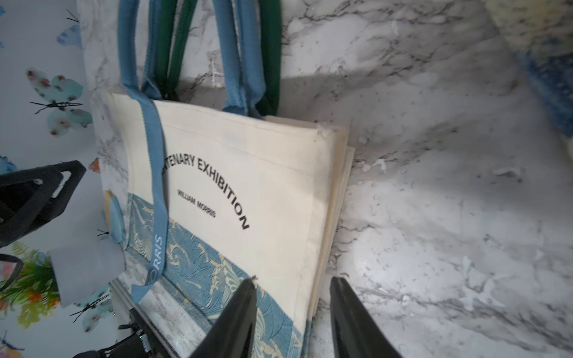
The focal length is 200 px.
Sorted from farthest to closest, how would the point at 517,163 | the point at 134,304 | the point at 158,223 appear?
the point at 134,304 → the point at 158,223 → the point at 517,163

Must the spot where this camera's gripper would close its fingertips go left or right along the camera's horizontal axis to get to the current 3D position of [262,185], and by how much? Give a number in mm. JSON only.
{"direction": "left", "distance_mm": 21}

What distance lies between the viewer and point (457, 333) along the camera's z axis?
12.7 cm

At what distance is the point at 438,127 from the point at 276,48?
0.435 feet

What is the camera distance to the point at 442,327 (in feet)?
0.430

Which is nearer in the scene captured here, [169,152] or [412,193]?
[412,193]

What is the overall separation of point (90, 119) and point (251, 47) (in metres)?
0.674

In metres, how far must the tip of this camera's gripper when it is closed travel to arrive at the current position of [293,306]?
0.085

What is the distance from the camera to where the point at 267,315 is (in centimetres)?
18.7

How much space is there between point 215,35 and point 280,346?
0.970 ft

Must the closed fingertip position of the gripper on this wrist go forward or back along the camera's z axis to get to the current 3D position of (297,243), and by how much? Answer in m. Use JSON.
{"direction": "forward", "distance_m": 0.056}

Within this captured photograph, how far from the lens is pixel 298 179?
0.461ft

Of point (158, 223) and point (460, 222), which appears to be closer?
point (460, 222)

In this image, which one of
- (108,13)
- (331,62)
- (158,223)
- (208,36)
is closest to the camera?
(331,62)

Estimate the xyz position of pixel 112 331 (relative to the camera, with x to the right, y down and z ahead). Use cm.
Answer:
(-58.7, 47.6, 66.8)

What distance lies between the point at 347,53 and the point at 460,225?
4.95 inches

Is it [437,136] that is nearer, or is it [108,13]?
[437,136]

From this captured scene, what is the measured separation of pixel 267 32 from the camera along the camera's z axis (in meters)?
0.166

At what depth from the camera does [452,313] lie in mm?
127

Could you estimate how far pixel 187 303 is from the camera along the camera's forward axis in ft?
0.934

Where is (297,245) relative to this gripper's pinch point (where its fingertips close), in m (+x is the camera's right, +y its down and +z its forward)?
(0.007, -0.003, 0.056)

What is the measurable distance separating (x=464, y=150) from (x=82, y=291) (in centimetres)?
70.9

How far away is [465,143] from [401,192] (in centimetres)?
4.2

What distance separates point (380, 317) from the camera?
0.505 ft

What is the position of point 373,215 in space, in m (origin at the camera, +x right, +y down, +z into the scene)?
(0.062, 0.026, 0.146)

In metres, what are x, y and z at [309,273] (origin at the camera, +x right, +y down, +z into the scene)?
(0.016, 0.066, 0.149)

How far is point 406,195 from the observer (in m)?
0.133
